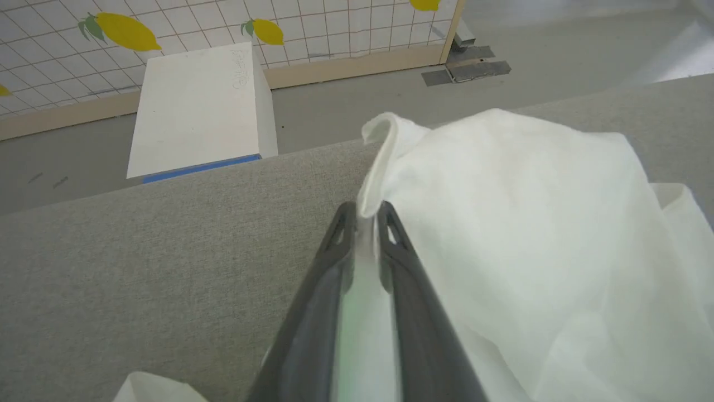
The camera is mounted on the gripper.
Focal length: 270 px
the white box near (196, 105) distance from the spot at (303, 68) (millimetres)	274
the lemon-patterned wall near (129, 30) camera depth (millimetres)	493
the white box near (196, 105) distance from viewpoint (millimetres)	499
the spot at (232, 15) vs the spot at (303, 68) farther	spot at (303, 68)
depth excess of the spot at (584, 114) over the spot at (584, 173) (millimetres)	66
